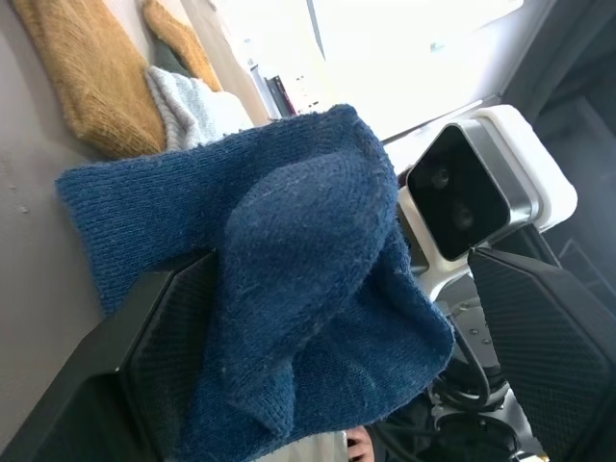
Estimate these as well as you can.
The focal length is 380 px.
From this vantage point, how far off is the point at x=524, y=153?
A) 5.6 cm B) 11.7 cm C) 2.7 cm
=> B
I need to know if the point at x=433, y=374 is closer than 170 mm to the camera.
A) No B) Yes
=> B
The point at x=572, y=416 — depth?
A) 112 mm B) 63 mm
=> B
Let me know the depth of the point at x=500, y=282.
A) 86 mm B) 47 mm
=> A
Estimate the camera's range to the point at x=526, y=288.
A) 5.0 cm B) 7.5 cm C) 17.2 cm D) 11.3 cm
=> B
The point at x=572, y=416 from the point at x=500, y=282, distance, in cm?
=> 3.0 cm
